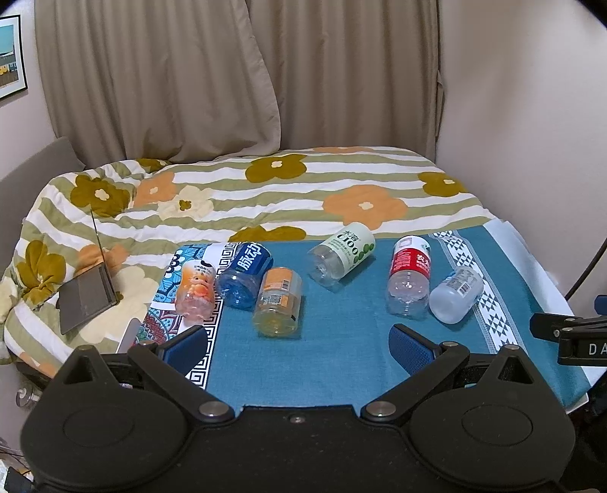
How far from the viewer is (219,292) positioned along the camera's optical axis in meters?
0.403

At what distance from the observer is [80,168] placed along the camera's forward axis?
4.103 ft

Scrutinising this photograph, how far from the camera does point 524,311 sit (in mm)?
350

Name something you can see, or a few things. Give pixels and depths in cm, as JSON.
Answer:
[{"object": "orange cup", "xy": [277, 301], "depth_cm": 34.5}, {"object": "pink cup", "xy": [195, 289], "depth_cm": 37.0}, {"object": "blue cup", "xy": [244, 272], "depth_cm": 38.6}, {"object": "green-label cup", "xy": [342, 258], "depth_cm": 40.4}]

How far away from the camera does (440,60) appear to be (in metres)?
1.044

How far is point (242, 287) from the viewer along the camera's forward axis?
387mm

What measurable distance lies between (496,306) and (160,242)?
0.936 m

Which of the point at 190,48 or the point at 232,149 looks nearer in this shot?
the point at 190,48

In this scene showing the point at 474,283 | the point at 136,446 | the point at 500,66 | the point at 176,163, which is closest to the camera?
the point at 136,446

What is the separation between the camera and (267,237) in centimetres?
84.3

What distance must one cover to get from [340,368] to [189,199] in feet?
3.171

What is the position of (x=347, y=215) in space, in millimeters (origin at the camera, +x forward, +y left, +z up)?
(896, -157, 151)

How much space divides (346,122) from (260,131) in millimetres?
463

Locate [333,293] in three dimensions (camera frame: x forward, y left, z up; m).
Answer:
(0.425, -0.052, -0.046)

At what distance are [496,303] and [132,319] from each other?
1.846 feet

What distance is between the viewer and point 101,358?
0.248 feet

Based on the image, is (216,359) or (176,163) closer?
(216,359)

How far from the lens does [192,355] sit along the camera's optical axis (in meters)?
0.124
